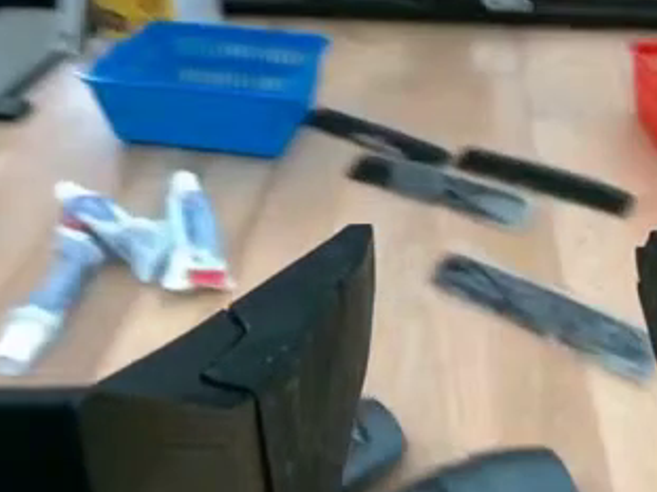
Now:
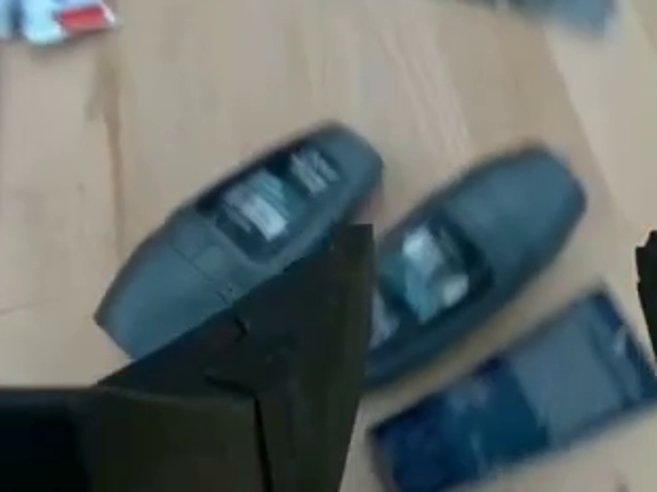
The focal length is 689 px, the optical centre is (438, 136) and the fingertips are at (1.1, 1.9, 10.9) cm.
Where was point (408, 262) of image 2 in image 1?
out of view
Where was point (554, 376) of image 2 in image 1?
out of view
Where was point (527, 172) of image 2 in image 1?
[533, 476]
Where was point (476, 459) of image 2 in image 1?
out of view
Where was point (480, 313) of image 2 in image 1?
out of view
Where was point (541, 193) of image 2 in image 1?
out of view
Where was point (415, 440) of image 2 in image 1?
out of view
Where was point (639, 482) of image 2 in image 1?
out of view
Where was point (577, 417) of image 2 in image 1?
out of view
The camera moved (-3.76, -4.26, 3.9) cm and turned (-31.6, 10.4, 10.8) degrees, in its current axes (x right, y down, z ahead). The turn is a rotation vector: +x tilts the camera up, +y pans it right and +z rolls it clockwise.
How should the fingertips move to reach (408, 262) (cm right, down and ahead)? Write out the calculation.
Same point in image 1: out of view, so can't triangulate
Estimated depth ≈ 21.9 cm
Right of the camera = (x - centre x) * depth / focal length = (408 - 438) * 21.9 / 689 = -1.0 cm
Down from the camera = (y - centre y) * depth / focal length = (262 - 136) * 21.9 / 689 = 4.0 cm
Offset = (right, down, depth) - fingertips = (-1.0, 4.0, 21.9) - (1.1, 1.9, 10.9) = (-2.1, 2.1, 11.0) cm
Would closing now pinch that exact spot? no
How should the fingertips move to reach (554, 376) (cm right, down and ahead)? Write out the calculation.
Same point in image 1: out of view, so can't triangulate
Estimated depth ≈ 23.0 cm
Right of the camera = (x - centre x) * depth / focal length = (554 - 438) * 23.0 / 689 = 3.9 cm
Down from the camera = (y - centre y) * depth / focal length = (376 - 136) * 23.0 / 689 = 8.0 cm
Offset = (right, down, depth) - fingertips = (3.9, 8.0, 23.0) - (1.1, 1.9, 10.9) = (2.8, 6.1, 12.1) cm
Would closing now pinch that exact spot? no
